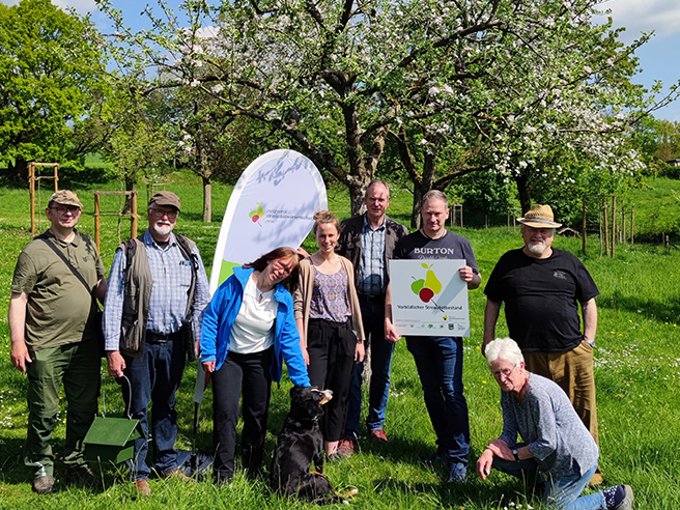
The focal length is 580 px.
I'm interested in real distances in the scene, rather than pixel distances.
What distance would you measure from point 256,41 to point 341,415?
406cm

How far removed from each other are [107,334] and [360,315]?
202 cm

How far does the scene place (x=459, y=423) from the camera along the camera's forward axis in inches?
188

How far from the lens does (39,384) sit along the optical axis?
14.6ft

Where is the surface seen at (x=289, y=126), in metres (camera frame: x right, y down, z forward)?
(-0.55, -1.39, 6.30)

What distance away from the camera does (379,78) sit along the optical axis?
5649 millimetres

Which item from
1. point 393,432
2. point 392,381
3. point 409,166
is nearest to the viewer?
point 393,432

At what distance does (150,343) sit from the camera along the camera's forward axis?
174 inches

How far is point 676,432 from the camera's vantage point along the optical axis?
17.7 feet

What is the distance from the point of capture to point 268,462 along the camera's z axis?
4.87 m

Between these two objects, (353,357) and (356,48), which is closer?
(353,357)

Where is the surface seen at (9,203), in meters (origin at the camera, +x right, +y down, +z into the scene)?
(-18.10, -2.81, 31.45)

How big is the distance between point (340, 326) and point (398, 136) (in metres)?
6.76

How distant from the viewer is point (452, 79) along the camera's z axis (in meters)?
6.48

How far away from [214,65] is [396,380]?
4232mm

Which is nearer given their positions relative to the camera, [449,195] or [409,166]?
[409,166]

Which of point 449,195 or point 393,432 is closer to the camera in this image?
point 393,432

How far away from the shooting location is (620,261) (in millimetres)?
16250

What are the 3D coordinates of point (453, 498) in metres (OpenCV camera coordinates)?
(0.81, 1.75, 4.19)

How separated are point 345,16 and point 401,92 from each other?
1.23 metres

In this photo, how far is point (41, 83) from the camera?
37421 mm

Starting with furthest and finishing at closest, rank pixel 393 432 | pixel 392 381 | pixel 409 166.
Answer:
pixel 409 166, pixel 392 381, pixel 393 432

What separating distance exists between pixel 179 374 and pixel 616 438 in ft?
12.6
